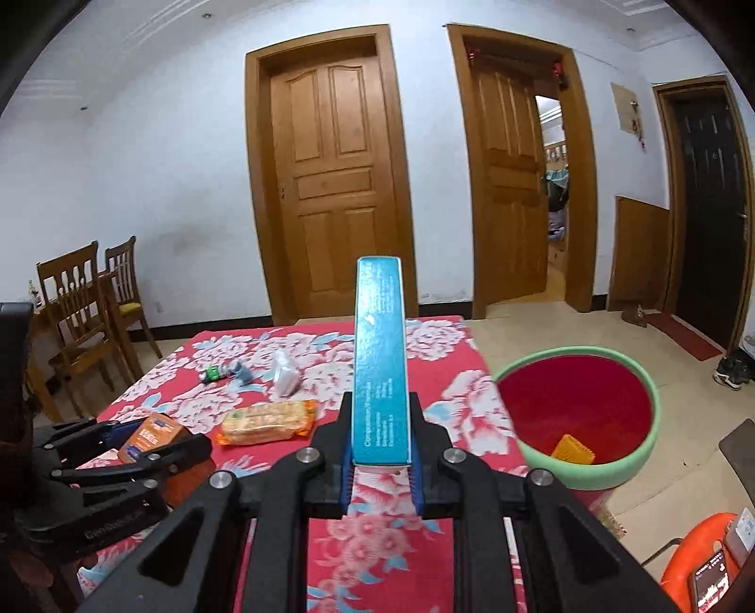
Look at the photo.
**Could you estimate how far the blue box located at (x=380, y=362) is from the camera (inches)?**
3.9

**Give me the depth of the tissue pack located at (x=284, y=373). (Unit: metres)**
0.317

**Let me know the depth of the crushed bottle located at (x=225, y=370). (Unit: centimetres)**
36.8

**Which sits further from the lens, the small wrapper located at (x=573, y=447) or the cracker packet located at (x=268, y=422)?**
small wrapper

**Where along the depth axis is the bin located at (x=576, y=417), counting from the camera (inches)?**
15.2

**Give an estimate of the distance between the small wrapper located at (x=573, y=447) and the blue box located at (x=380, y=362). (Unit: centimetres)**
47.9

